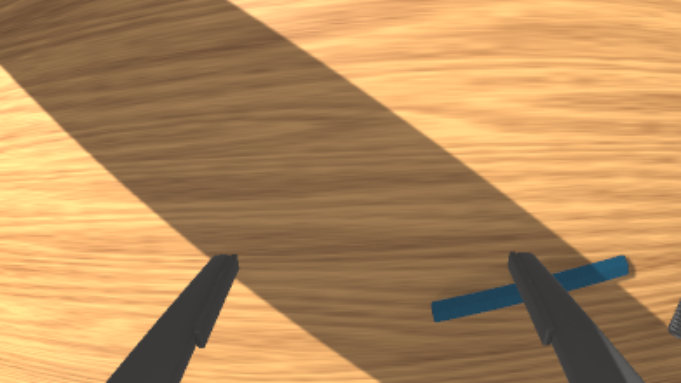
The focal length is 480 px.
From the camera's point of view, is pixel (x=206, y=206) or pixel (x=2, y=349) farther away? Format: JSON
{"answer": "pixel (x=2, y=349)"}

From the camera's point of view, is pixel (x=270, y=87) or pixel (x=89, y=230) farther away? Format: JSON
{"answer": "pixel (x=89, y=230)"}

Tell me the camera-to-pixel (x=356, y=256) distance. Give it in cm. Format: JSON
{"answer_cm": 17.8}

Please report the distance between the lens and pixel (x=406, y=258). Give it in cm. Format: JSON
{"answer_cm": 17.6}

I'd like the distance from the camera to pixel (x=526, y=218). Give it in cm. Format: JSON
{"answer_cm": 16.6}

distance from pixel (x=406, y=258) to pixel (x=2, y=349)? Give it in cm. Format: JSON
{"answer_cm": 24.1}

